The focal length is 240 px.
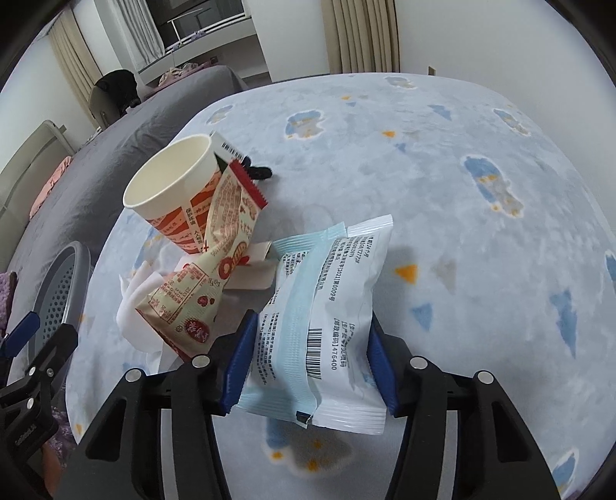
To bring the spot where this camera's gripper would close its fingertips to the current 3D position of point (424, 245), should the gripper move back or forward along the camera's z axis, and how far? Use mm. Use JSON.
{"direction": "forward", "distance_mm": 22}

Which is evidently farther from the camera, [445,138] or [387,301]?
[445,138]

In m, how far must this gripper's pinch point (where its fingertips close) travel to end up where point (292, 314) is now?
0.032

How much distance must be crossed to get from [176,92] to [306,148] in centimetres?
85.2

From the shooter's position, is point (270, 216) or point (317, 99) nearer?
point (270, 216)

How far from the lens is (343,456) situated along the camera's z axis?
0.313 feet

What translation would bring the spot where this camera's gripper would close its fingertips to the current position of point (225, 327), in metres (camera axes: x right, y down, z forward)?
(-0.058, 0.007, 0.018)

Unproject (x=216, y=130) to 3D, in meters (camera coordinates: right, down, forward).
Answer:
(-0.150, -0.214, 0.318)

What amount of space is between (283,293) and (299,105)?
32.0 cm

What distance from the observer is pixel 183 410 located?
2.01 inches

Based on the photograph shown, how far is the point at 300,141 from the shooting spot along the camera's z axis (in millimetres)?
245

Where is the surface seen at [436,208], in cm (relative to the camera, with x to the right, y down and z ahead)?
(10.1, -4.3, 16.5)

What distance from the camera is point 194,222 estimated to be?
13.9 cm

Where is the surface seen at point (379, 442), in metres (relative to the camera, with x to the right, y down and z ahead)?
(0.037, 0.097, 0.096)

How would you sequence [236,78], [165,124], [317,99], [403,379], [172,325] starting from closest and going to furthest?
[403,379], [172,325], [317,99], [165,124], [236,78]

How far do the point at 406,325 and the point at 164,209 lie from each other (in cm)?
15.8

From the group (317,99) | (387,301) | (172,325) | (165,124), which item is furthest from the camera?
(165,124)

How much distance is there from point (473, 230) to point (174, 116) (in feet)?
2.907

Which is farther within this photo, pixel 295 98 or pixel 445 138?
pixel 295 98

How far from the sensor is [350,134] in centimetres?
23.6

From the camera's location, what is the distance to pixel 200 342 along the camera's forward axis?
110 mm

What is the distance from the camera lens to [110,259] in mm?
215

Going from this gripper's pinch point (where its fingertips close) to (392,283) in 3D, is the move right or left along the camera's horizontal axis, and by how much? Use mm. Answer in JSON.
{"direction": "right", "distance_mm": 51}

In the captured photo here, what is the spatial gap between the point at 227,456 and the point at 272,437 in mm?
35

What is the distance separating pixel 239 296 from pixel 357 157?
0.167 metres

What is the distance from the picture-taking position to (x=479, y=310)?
0.393 feet

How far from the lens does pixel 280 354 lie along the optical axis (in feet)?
0.312
